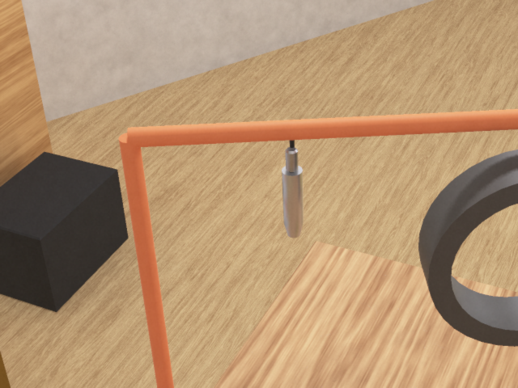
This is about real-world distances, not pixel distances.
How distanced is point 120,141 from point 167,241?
2.057 m

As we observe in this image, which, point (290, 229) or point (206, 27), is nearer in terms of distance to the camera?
point (290, 229)

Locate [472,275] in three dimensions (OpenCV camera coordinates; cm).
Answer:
(53.3, 20.3, 225.7)

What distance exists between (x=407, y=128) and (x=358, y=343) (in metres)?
0.416

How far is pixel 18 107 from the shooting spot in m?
2.370

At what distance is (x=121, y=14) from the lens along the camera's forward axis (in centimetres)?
296.4

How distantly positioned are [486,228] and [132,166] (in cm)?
213.0

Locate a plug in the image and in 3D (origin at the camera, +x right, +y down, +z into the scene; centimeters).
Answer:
(292, 194), at (1.5, 0.0, 39.9)

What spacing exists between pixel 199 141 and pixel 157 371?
5.52 inches

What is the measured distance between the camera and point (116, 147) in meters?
2.844

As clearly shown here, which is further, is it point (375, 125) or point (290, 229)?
point (290, 229)

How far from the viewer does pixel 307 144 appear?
280.9cm

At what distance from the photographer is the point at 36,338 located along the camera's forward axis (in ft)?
7.015

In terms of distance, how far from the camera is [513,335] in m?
0.425

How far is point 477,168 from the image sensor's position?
0.396 metres

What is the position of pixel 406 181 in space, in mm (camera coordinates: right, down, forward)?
(427, -36, 2614)

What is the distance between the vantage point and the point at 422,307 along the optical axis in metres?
0.802

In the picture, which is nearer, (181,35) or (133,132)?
(133,132)
